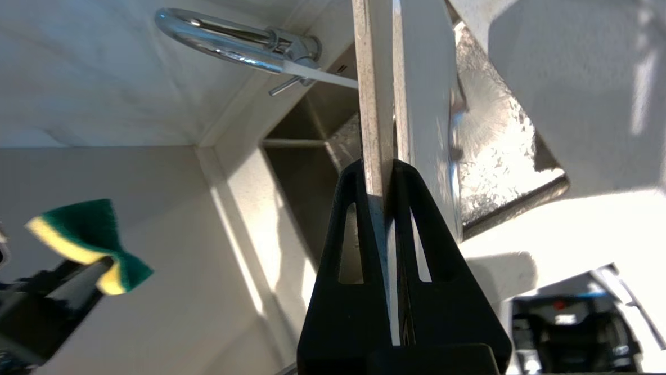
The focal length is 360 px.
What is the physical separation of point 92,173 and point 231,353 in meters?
0.488

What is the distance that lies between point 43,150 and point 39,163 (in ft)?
0.099

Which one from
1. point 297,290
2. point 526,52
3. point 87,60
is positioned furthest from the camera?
point 297,290

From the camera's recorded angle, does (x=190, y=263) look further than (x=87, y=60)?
Yes

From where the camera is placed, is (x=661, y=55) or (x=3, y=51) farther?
(x=3, y=51)

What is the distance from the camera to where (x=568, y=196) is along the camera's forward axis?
44.5 centimetres

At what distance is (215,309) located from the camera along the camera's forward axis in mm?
834

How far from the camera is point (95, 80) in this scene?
64.0 centimetres

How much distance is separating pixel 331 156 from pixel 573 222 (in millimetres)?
665

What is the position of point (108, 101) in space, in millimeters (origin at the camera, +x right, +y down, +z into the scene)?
(-428, -164, 703)

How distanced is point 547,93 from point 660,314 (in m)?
0.285

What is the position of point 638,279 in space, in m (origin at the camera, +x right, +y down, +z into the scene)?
(0.352, 0.106, 0.403)

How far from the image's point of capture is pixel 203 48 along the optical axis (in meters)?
0.407

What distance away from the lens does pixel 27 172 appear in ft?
2.290

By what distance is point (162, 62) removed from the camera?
2.173 feet

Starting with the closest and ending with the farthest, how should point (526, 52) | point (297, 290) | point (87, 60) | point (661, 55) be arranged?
point (661, 55)
point (526, 52)
point (87, 60)
point (297, 290)

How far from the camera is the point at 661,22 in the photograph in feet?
1.206

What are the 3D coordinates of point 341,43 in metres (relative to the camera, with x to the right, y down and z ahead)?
(0.017, -0.270, 0.681)

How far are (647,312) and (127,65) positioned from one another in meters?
0.833

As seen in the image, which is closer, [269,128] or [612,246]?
[612,246]

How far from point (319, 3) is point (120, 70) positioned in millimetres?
372

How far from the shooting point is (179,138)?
0.942 m

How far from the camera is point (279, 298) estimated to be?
881 millimetres
